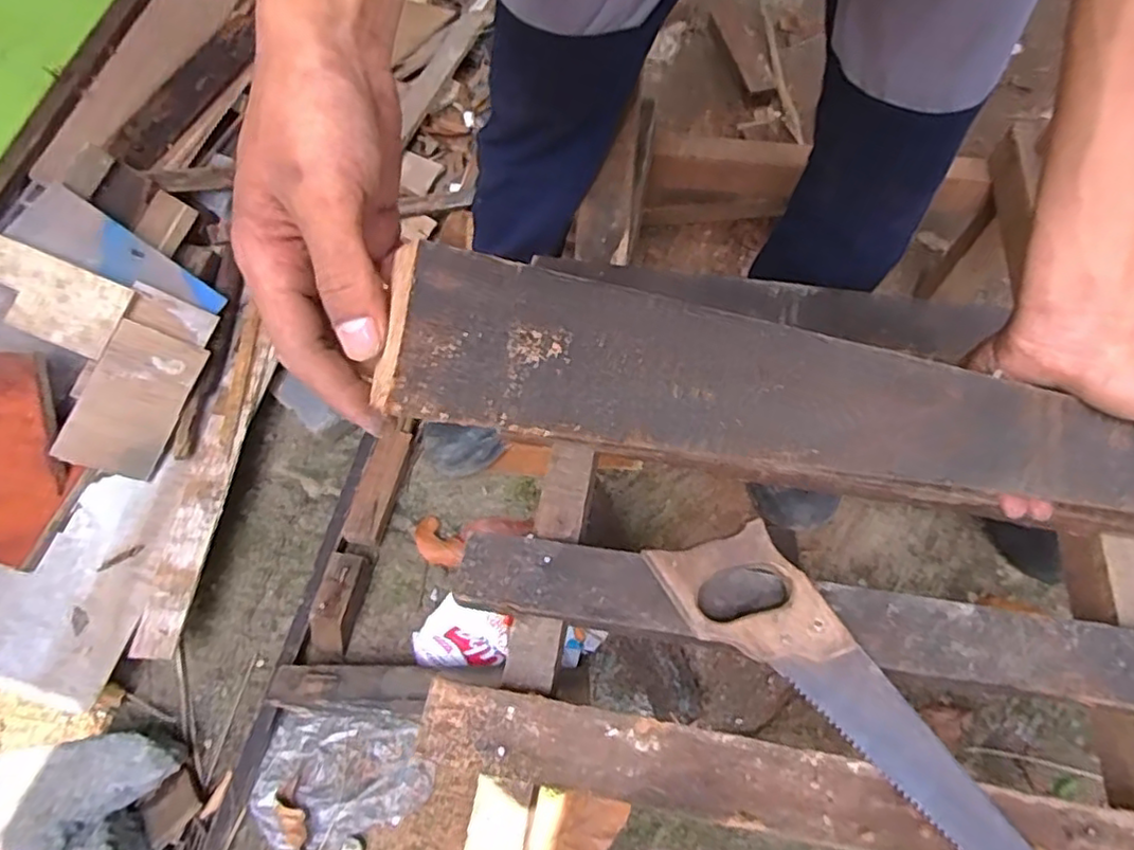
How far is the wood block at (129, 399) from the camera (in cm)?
86.5
